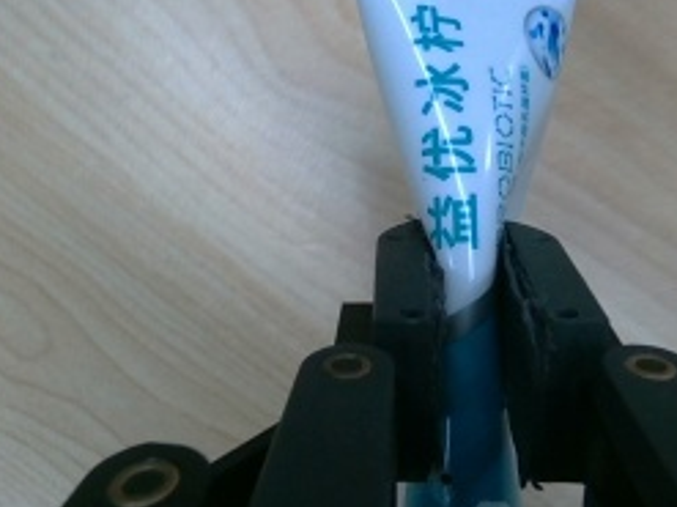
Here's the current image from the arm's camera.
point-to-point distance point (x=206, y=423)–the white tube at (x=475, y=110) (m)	0.109
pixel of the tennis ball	Not in the image.
